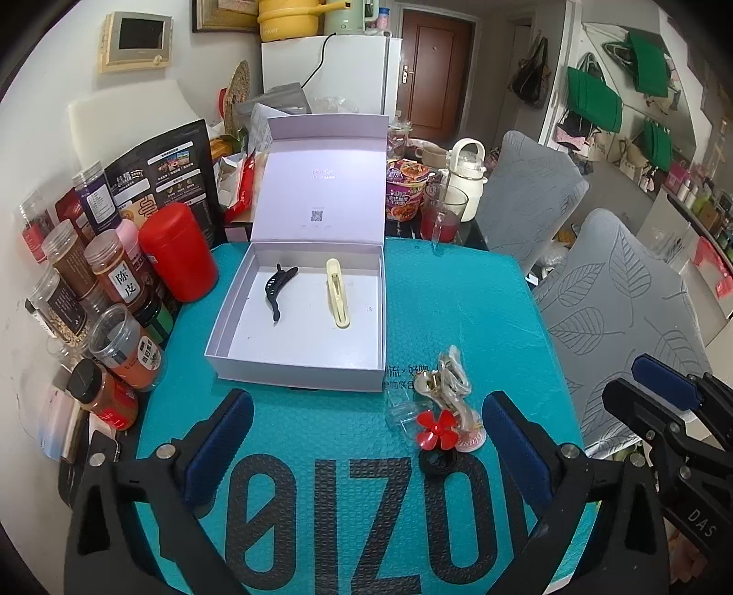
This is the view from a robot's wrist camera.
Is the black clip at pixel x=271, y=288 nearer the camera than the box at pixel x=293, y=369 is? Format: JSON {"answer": false}
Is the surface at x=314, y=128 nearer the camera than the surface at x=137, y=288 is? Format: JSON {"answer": false}
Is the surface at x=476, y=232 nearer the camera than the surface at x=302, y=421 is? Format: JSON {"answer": false}
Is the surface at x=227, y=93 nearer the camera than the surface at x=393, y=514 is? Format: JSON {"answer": false}
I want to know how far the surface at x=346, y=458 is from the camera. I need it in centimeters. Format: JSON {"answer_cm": 28.9}
